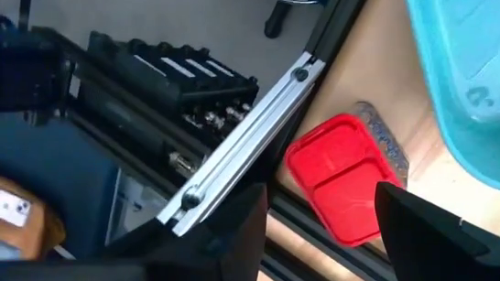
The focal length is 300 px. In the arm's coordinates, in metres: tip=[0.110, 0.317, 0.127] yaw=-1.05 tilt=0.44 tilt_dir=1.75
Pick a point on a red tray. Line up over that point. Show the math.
Red tray: pixel (343, 178)
Going straight down, the gripper lands at: (352, 163)
Error right in the picture ≈ -0.004 m
Error up in the picture ≈ -0.008 m
Picture right, in the arm's axes = (cos(yaw), sin(yaw)) = (cos(-1.05), sin(-1.05)) = (0.498, -0.867)
Picture up, in the arm's axes = (-sin(yaw), cos(yaw)) = (0.867, 0.498)
Move = error right · picture right + error up · picture up = -0.004 · (0.498, -0.867) + (-0.008) · (0.867, 0.498) = (-0.009, -0.001) m
Goal = tip + move = (0.110, 0.317) + (-0.009, -0.001) = (0.101, 0.316) m
Distance to move = √((-0.009)² + (-0.001)²) = 0.009 m
Already lined up (within 0.02 m)? 0.009 < 0.02, so yes
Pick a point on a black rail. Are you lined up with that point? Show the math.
Black rail: pixel (335, 23)
Going straight down, the gripper lands at: (352, 163)
Error right in the picture ≈ -0.034 m
Error up in the picture ≈ 0.084 m
Picture right, in the arm's axes = (cos(yaw), sin(yaw)) = (cos(-1.05), sin(-1.05)) = (0.498, -0.867)
Picture up, in the arm's axes = (-sin(yaw), cos(yaw)) = (0.867, 0.498)
Move = error right · picture right + error up · picture up = -0.034 · (0.498, -0.867) + 0.084 · (0.867, 0.498) = (0.056, 0.071) m
Goal = tip + move = (0.110, 0.317) + (0.056, 0.071) = (0.166, 0.388) m
Distance to move = √(0.056² + 0.071²) = 0.090 m
Lined up (within 0.02 m)? 0.090 ≥ 0.02, so no
